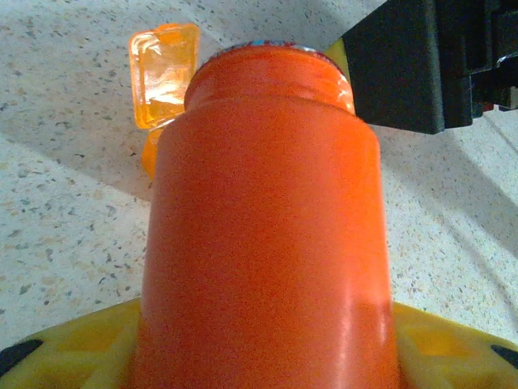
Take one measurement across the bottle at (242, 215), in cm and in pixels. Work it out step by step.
Real span ~ 4.6 cm
Opposite edges: (150, 215), (384, 215)
Apparent span = 384 - 150 = 234 px
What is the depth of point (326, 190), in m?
0.054
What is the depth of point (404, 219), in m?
0.226
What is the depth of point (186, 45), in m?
0.116
